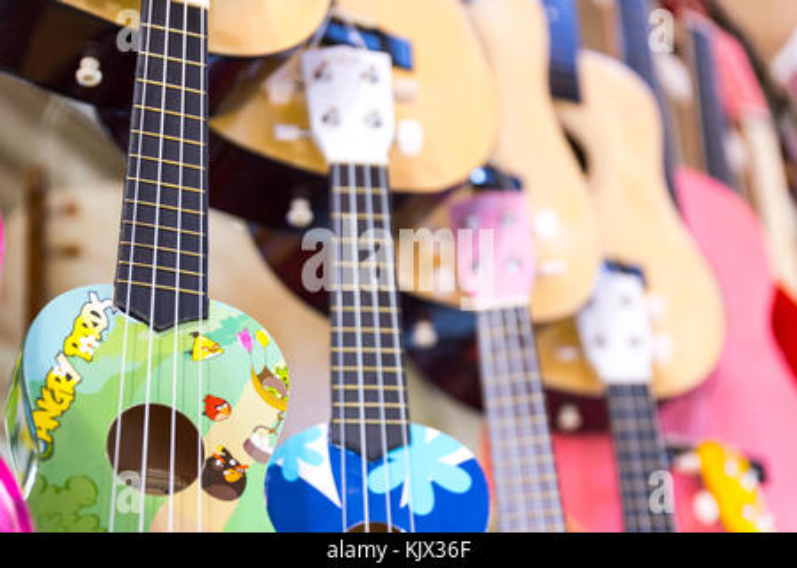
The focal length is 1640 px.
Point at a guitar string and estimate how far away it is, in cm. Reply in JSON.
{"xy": [357, 345], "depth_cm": 108.5}
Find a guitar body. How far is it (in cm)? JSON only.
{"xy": [638, 236], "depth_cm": 145.8}
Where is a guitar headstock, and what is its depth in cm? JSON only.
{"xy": [494, 249], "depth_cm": 129.2}
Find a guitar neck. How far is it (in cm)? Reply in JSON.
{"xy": [366, 316], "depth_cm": 110.1}
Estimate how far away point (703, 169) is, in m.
1.69
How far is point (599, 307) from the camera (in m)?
1.38
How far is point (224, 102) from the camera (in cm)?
115.0
